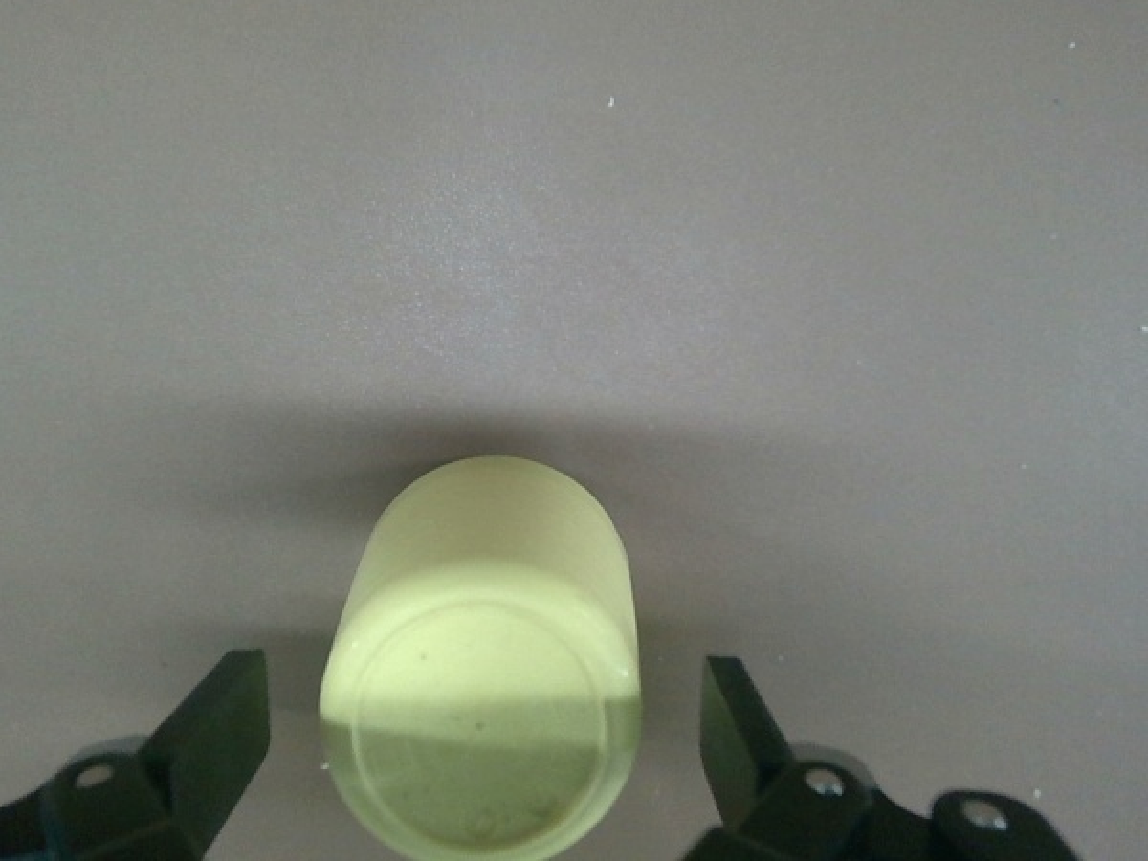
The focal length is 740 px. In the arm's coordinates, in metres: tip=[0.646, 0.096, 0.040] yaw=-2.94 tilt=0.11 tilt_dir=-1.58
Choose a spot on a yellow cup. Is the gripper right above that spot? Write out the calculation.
Yellow cup: pixel (483, 596)
Going straight down, the gripper lands at: (491, 674)
Gap right in the picture ≈ 0.001 m
Gap up in the picture ≈ 0.027 m
Picture right, in the arm's axes = (cos(yaw), sin(yaw)) = (cos(-2.94), sin(-2.94)) = (-0.980, -0.200)
Picture up, in the arm's axes = (-sin(yaw), cos(yaw)) = (0.200, -0.980)
Move = gap right * picture right + gap up * picture up = 0.001 * (-0.980, -0.200) + 0.027 * (0.200, -0.980) = (0.004, -0.027) m
Goal = tip + move = (0.646, 0.096) + (0.004, -0.027) = (0.650, 0.069) m
Distance to move = sqrt(0.004^2 + (-0.027)^2) = 0.027 m
Lined up (within 0.02 m)? 0.027 >= 0.02, so no
